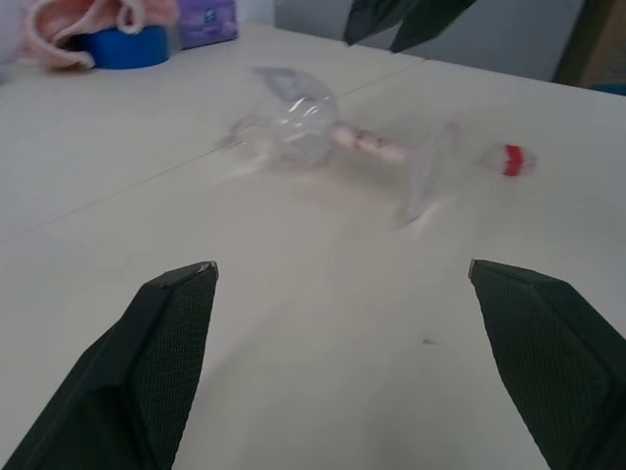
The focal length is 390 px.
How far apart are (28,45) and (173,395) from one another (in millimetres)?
546

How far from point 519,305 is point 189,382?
0.230 feet

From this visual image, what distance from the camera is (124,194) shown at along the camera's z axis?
0.879 ft

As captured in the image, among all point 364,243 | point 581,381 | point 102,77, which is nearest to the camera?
point 581,381

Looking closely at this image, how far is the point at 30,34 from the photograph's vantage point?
16.76 inches

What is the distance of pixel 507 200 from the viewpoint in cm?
27.3

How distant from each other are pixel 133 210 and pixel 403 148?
0.181 meters

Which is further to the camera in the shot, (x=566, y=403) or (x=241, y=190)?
(x=241, y=190)

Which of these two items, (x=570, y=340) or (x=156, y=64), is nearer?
(x=570, y=340)

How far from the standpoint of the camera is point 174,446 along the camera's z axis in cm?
7.1

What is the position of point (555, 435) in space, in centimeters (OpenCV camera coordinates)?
(4.3, 3.5, 6.8)

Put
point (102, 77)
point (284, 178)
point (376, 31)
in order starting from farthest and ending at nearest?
point (102, 77), point (284, 178), point (376, 31)

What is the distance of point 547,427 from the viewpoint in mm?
70

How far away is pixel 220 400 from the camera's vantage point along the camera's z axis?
145mm

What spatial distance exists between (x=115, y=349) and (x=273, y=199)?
0.690 feet

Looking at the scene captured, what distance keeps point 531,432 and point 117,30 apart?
571mm

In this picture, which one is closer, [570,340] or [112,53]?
[570,340]

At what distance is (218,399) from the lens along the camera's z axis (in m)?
0.145

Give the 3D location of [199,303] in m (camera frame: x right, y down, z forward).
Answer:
(-0.026, 0.015, 0.089)

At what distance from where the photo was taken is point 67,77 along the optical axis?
46.4 cm

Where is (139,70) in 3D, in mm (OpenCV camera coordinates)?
(-226, -216, 498)

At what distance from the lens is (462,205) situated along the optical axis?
0.873 feet

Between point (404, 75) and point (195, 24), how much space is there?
32.9cm
